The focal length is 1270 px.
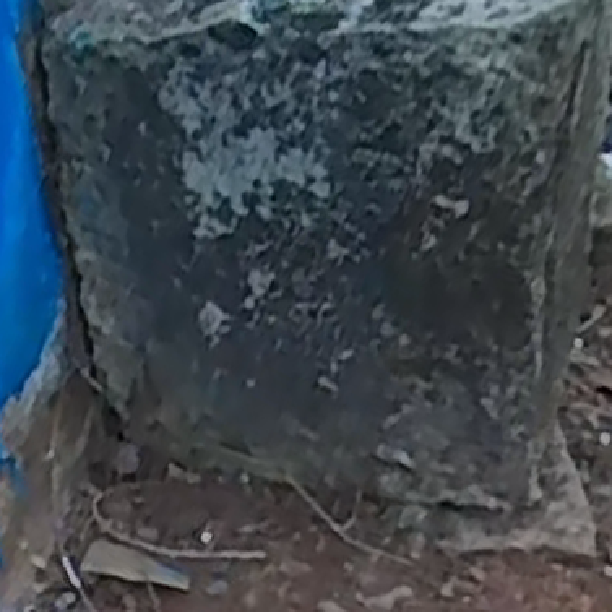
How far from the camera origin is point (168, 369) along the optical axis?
30.82 inches

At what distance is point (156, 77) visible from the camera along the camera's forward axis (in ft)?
2.216

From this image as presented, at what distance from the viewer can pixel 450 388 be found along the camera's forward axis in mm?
720

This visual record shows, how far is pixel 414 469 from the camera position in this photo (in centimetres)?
74.9

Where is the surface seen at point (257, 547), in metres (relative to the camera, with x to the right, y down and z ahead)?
(-0.029, 0.145, 0.757)

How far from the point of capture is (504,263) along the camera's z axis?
2.179ft

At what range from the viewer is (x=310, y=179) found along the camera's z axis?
671 millimetres

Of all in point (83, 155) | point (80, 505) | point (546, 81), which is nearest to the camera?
point (546, 81)

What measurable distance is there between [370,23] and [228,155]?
104mm

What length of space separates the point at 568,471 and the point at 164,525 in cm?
25.7

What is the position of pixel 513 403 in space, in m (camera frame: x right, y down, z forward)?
(0.115, 0.054, 0.705)

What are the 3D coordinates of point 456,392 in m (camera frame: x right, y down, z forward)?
(0.086, 0.049, 0.722)

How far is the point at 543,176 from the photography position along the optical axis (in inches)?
25.20

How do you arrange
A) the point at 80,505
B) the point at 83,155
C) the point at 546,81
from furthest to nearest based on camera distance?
the point at 80,505 > the point at 83,155 > the point at 546,81

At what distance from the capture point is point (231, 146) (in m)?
0.679

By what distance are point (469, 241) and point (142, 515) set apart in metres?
0.269

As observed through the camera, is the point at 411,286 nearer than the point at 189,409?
Yes

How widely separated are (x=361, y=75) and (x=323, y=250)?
0.107m

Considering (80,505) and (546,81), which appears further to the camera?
(80,505)

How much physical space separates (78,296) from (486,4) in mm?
300

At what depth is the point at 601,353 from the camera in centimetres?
94.1

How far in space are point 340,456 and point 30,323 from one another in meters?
0.203

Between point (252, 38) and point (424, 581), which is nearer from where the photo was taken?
point (252, 38)
